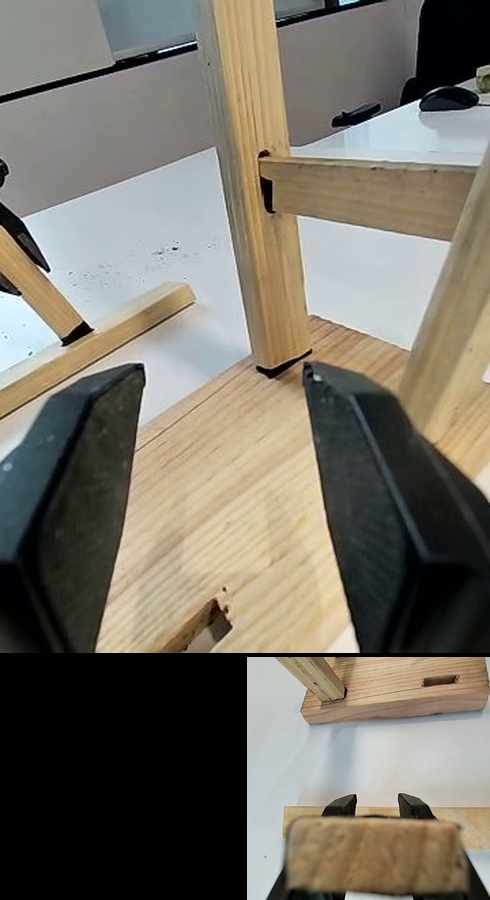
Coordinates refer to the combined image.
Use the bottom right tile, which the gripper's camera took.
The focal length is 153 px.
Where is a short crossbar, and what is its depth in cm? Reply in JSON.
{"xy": [373, 854], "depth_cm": 5.2}
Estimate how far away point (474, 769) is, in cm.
16.3
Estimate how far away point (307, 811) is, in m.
0.163
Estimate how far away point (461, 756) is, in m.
0.171
